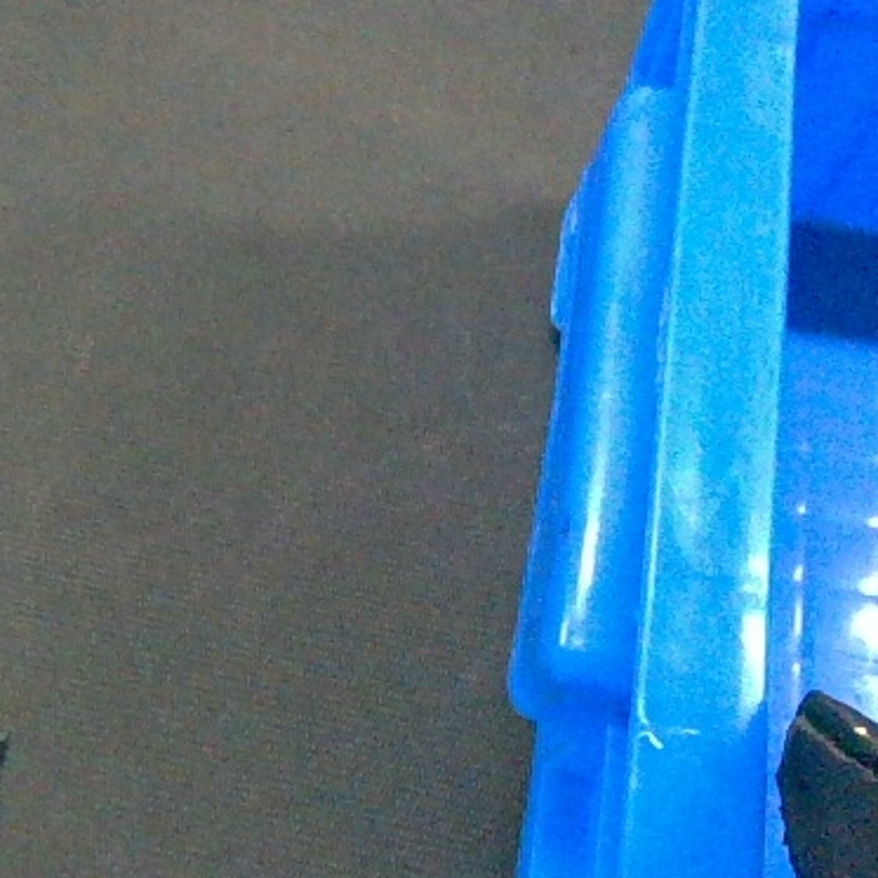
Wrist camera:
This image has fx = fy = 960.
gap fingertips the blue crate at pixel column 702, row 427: 2 in
